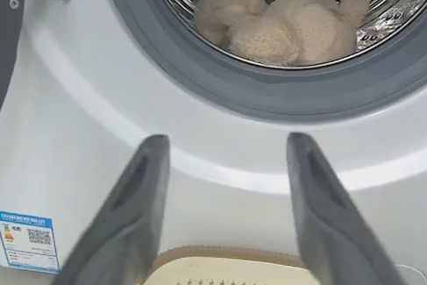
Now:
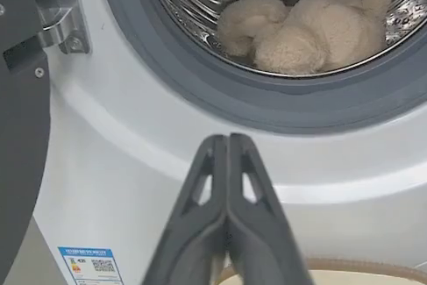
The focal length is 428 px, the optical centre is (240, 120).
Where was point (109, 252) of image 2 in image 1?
[48, 223]
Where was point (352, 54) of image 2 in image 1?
[324, 54]
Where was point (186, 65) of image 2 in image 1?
[165, 30]
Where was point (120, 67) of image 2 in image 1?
[97, 21]
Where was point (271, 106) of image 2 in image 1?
[243, 87]
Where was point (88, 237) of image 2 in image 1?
[28, 203]
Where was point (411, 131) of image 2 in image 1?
[374, 131]
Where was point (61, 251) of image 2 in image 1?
out of view
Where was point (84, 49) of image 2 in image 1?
out of view
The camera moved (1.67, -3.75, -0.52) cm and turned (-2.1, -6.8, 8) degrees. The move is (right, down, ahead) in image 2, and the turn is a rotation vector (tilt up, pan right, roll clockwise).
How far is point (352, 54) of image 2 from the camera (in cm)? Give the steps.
Same point in image 1: (324, 54)
Lens distortion: small
Corrected for the turn = (324, 54) rotated by (2.1, 6.8, -8) degrees = (367, 21)
Disparity in y = 21 − 54 = -33 px
Pixels from centre = 21 − 120 = -99 px
Depth = (focal length × move down − pixels from centre × move ahead) / disparity = (428 × (-3.75) − (-99) × (-0.52)) / (-33) = (-1605 − 51.48) / (-33) = -1656.48 / (-33) = 50.2 cm
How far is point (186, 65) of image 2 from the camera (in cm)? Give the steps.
Same point in image 1: (165, 30)
Lens distortion: small
Corrected for the turn = (165, 30) rotated by (2.1, 6.8, -8) degrees = (203, 23)
Disparity in y = 23 − 65 = -42 px
Pixels from centre = 23 − 120 = -97 px
Depth = (focal length × move down − pixels from centre × move ahead) / disparity = (428 × (-3.75) − (-97) × (-0.52)) / (-42) = (-1605 − 50.44) / (-42) = -1655.44 / (-42) = 39.4 cm
